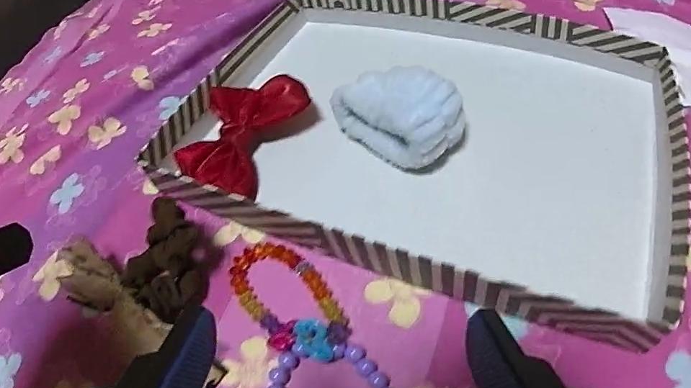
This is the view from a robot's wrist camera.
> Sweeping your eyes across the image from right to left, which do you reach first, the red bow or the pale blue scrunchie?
The pale blue scrunchie
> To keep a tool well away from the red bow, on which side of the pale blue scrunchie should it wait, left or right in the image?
Right
